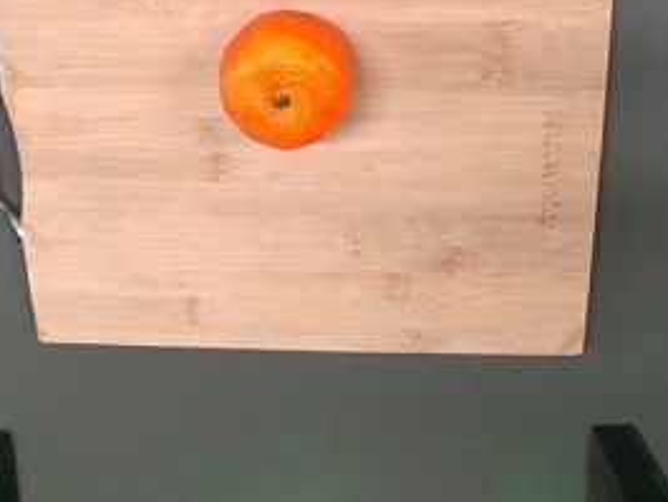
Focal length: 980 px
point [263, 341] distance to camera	59.9 centimeters
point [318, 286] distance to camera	57.9 centimeters
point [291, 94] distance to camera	46.7 centimeters
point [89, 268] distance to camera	58.8 centimeters
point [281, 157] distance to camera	54.3 centimeters
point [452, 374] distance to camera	61.2 centimeters
